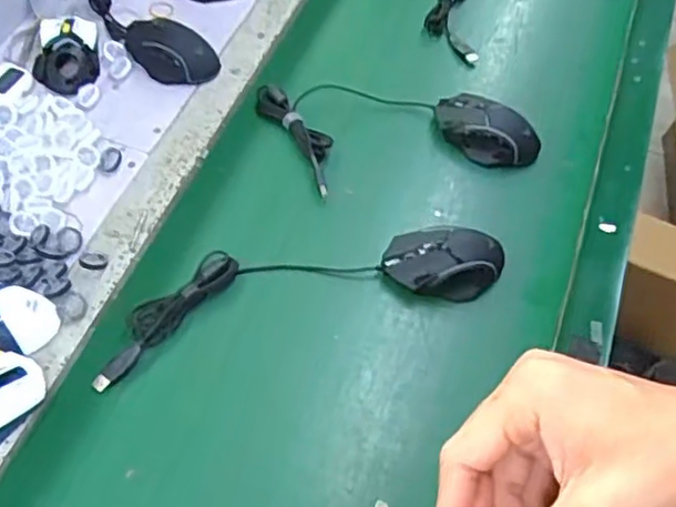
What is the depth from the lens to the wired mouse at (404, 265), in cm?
64.9
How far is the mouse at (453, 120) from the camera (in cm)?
75.6
